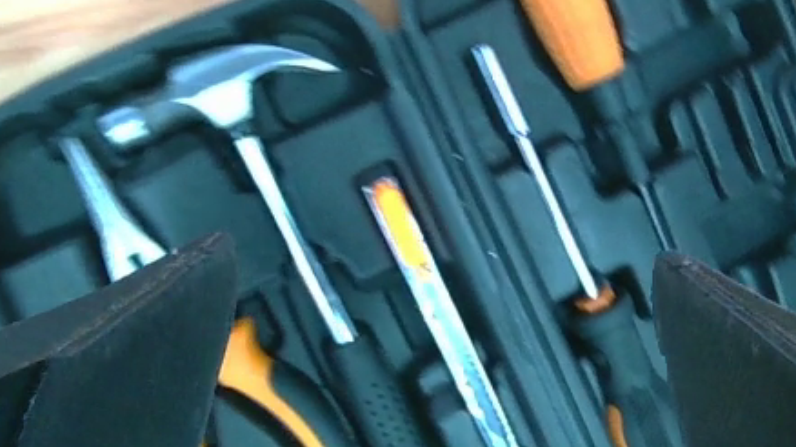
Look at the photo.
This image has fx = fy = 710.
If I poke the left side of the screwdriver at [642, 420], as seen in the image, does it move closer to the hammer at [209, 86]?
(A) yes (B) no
(B) no

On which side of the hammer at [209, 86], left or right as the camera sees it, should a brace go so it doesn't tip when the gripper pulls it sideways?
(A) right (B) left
(A) right

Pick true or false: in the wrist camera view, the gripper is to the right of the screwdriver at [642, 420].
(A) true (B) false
(B) false

